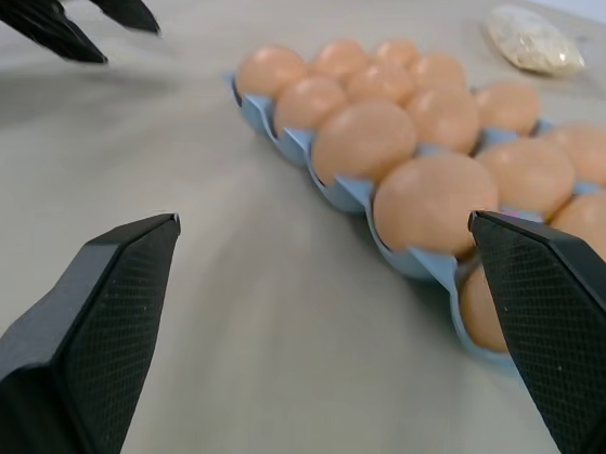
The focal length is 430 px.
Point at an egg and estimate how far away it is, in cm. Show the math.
Location: (425, 202)
Endpoints: (374, 198), (498, 207)
Size in pixels = √((498 − 374)² + (207 − 198)²) = 124 px
Actual size ≈ 4.9 cm
Depth = focal length × actual size ÷ size in pixels = 430 × 4.9 ÷ 124 = 17.0 cm
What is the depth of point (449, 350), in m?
0.16
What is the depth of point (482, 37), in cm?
51.2
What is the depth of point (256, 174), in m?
0.24
